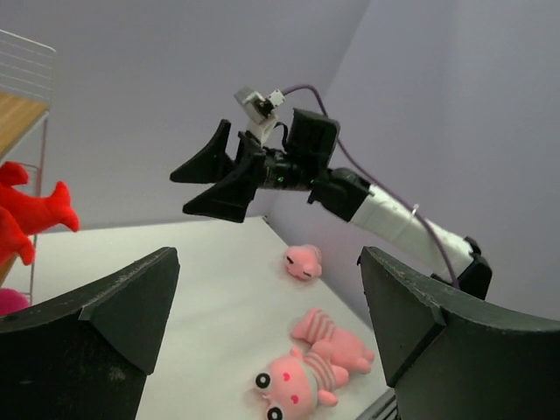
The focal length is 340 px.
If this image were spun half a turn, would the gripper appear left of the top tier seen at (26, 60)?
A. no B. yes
B
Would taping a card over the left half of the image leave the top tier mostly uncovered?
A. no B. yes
A
